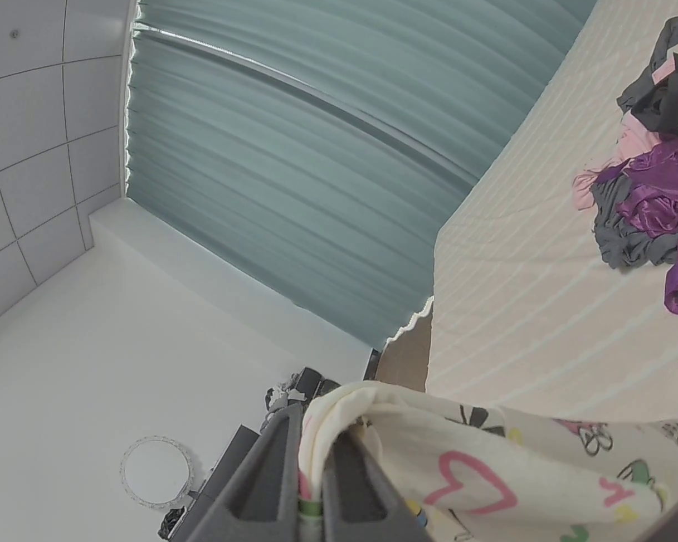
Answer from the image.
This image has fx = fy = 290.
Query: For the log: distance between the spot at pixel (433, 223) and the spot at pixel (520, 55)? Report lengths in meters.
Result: 1.05
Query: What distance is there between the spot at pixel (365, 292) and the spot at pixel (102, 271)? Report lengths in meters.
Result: 2.42
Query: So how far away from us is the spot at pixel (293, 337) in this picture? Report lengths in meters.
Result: 2.26
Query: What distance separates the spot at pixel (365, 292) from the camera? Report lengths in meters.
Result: 2.23
